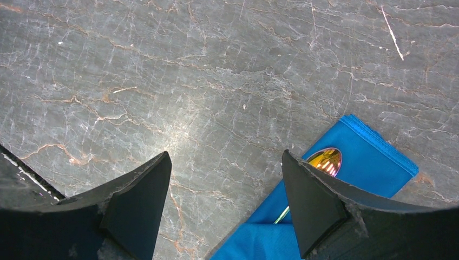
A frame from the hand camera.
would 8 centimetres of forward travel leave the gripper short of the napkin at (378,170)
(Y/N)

N.

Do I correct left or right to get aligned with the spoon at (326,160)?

Right, judging by the image.

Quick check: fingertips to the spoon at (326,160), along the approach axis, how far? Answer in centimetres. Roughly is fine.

5 centimetres in the pointing direction.

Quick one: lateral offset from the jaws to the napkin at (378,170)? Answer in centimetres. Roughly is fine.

Best guess: 16 centimetres right.

